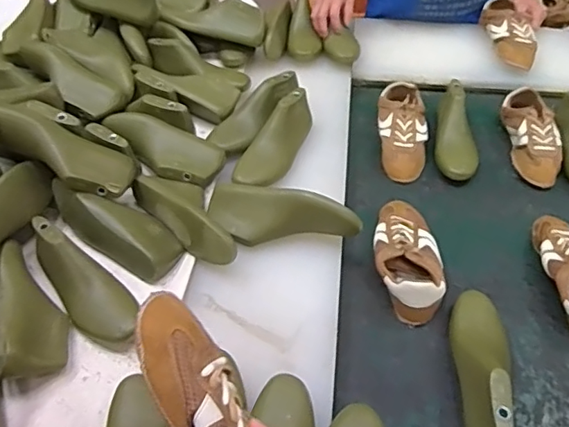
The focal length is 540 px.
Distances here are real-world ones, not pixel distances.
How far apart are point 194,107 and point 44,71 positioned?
30.8 centimetres

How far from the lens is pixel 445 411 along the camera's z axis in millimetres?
724

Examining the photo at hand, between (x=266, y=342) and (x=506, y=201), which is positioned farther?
(x=506, y=201)

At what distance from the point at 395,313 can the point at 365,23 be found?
0.824 m

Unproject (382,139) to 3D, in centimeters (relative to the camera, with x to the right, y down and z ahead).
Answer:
(19.3, -14.5, 105.5)

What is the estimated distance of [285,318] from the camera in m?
0.780

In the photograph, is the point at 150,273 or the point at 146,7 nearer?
the point at 150,273

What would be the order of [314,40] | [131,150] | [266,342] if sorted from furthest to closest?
1. [314,40]
2. [131,150]
3. [266,342]

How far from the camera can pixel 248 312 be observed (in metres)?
0.786

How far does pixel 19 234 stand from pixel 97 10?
0.542 meters

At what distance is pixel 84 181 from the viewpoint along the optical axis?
82.8cm

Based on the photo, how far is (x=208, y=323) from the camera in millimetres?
755

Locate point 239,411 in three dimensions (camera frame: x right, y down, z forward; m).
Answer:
(-0.034, 0.151, 0.408)

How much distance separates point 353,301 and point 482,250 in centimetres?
24.7

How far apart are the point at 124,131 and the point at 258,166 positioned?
246mm

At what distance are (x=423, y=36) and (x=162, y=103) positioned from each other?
0.673 metres

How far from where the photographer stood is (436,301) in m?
0.799

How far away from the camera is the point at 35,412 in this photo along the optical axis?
68.1cm

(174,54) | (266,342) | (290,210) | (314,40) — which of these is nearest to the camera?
(266,342)

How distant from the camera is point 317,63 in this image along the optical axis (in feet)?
4.015

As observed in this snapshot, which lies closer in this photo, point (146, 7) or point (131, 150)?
point (131, 150)

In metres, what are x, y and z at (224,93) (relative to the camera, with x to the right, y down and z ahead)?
(-0.119, -0.239, 1.069)

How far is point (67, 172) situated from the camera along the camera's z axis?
2.700 ft
